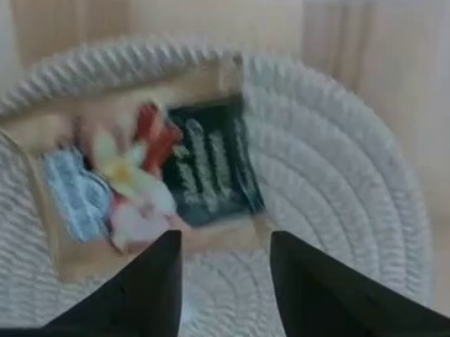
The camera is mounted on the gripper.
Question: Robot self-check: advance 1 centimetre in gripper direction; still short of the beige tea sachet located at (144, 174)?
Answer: yes

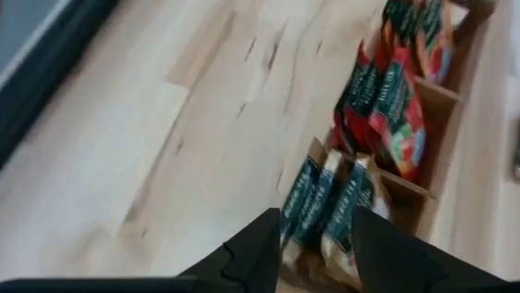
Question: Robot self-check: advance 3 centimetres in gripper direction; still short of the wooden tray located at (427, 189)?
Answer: yes

